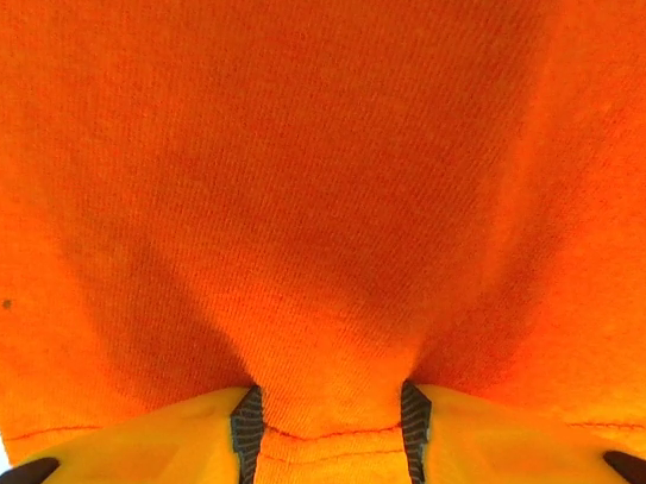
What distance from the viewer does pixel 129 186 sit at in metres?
0.070

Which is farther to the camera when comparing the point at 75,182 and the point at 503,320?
the point at 503,320

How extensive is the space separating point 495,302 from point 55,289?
0.263 ft

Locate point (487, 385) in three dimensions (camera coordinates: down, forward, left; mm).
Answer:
(31, 101, -35)

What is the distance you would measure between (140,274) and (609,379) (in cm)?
10.1

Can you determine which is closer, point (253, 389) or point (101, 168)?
point (101, 168)

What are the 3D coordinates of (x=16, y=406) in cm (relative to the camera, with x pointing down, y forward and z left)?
(3.2, 9.1, 6.0)

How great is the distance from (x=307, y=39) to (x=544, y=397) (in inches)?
3.60

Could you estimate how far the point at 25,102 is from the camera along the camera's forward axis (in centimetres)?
6.4

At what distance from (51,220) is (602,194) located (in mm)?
92

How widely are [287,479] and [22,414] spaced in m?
0.058

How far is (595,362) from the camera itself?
100 millimetres

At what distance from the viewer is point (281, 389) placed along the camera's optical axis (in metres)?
0.092

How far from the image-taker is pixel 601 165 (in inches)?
3.06

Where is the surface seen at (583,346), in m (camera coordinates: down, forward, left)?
(0.022, 0.098, -0.055)

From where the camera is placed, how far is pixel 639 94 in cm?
7.1

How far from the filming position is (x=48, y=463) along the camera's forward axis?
6.3 centimetres

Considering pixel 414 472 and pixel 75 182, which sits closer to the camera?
pixel 75 182

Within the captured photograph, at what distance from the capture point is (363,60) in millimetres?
62

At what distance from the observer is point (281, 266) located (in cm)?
7.9
